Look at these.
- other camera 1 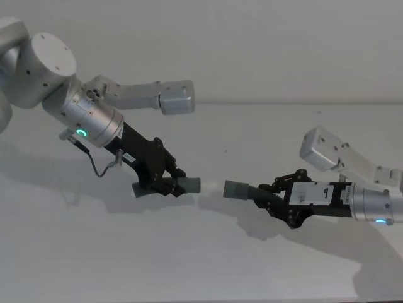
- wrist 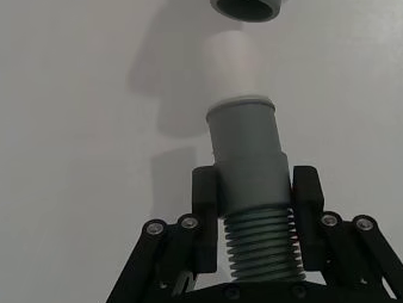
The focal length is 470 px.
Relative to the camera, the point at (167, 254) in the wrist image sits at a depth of 14.2 cm.
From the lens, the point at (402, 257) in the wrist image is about 24.4 cm away.
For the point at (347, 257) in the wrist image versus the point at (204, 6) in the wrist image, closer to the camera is the point at (347, 257) in the wrist image.
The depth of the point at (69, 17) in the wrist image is 27.3 cm.
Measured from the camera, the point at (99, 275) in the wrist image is 25.8 cm away.
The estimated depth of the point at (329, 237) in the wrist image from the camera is 14.1 cm.
